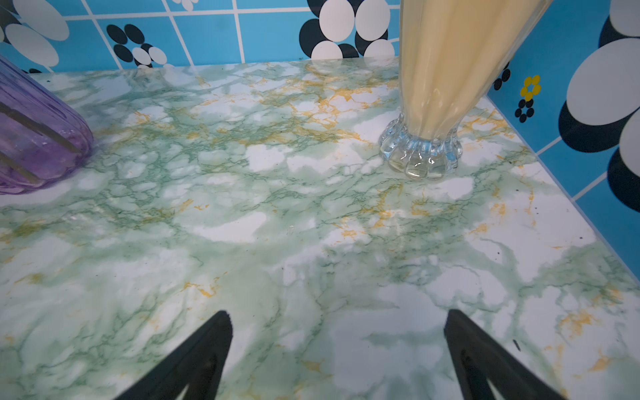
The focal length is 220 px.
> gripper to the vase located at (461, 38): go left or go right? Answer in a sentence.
Relative to the gripper, the vase located at (461, 38) is on the right.
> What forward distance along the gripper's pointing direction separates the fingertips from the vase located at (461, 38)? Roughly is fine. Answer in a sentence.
The fingertips would draw even with the vase located at (461, 38) after a forward move of 114 mm.
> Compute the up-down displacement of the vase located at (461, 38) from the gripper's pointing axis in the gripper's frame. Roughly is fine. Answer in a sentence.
In end-effector coordinates, the vertical delta from the gripper's pointing axis to the vase located at (461, 38) is 109 mm up.
